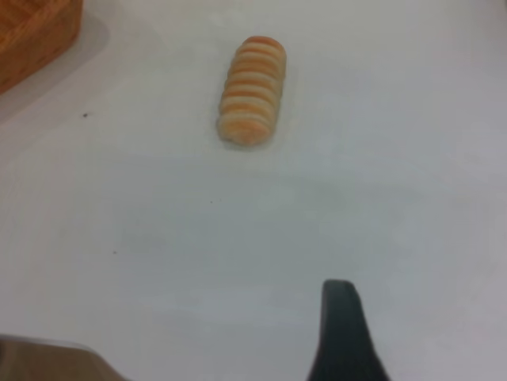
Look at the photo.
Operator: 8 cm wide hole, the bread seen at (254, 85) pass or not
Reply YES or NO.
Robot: YES.
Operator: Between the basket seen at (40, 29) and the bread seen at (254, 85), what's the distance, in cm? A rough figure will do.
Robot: Roughly 22 cm in a straight line.
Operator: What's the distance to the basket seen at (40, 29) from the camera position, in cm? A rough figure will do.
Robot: I'd say 49 cm.
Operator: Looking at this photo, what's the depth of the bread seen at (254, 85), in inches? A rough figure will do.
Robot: Its depth is about 20 in.
